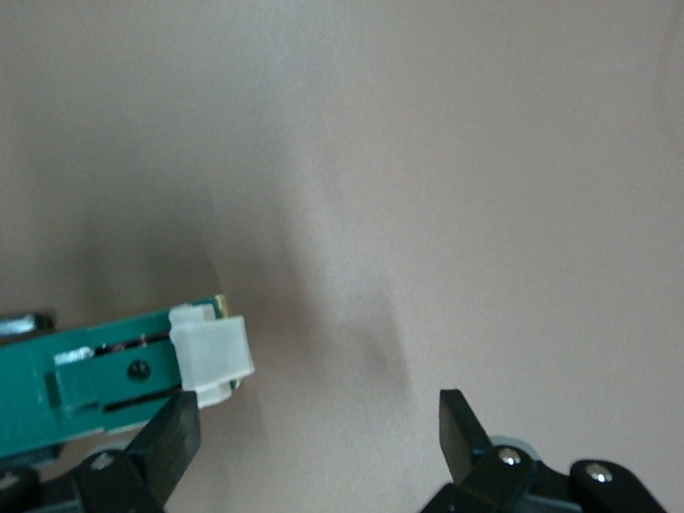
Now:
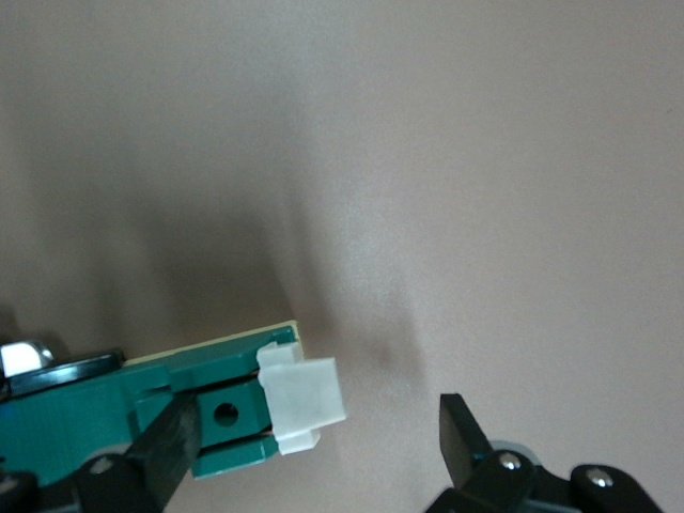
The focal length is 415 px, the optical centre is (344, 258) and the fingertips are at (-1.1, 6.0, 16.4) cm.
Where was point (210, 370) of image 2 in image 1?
[124, 329]
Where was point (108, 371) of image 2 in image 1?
[34, 335]
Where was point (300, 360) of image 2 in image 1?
[211, 319]
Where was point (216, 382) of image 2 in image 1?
[130, 340]
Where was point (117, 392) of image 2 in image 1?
[37, 354]
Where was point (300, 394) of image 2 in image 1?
[208, 350]
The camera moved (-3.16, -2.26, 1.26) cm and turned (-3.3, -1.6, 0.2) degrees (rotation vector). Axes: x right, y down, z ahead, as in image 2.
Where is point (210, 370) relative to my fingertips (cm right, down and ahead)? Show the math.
Same point in image 1: (124, 329)
Lens distortion: small
With the camera's turn undone = (124, 329) rotated by (3.3, 1.6, -0.2) degrees = (141, 305)
Disparity in x = 141 - 210 = -69 px
Pixels from centre = 141 - 344 = -203 px
Depth = (focal length · move right - pixels from centre · move ahead) / disparity = (415 · (-3.16) - (-203) · 1.26) / (-69) = (-1311.4 - (-255.78)) / (-69) = -1055.62 / (-69) = 15.3 cm
Right of the camera = (x - centre x) · depth / focal length = (210 - 344) · 15.3 / 415 = -4.9 cm
Down from the camera = (y - centre y) · depth / focal length = (370 - 258) · 15.3 / 415 = 4.1 cm
From the fingertips = (right, down, depth) - fingertips = (-4.9, 4.1, 15.3) - (-1.1, 6.0, 16.4) = (-3.8, -1.9, -1.1) cm
Between the fingers? no
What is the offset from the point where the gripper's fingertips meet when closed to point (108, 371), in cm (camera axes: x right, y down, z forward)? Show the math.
Same point in image 1: (34, 335)
Lens distortion: small
With the camera's turn undone = (34, 335) rotated by (3.3, 1.6, -0.2) degrees = (55, 310)
Disparity in y = 310 - 371 = -61 px
Pixels from centre = 310 - 258 = 52 px
Depth = (focal length · move down - pixels from centre · move ahead) / disparity = (415 · (-2.26) - 52 · 1.26) / (-61) = (-937.9 - 65.52) / (-61) = -1003.42 / (-61) = 16.4 cm
Right of the camera ≈ -9.5 cm
Down from the camera ≈ 4.5 cm
From the fingertips = (right, down, depth) - fingertips = (-9.5, 4.5, 16.4) - (-1.1, 6.0, 16.4) = (-8.4, -1.5, 0.0) cm
Between the fingers? no
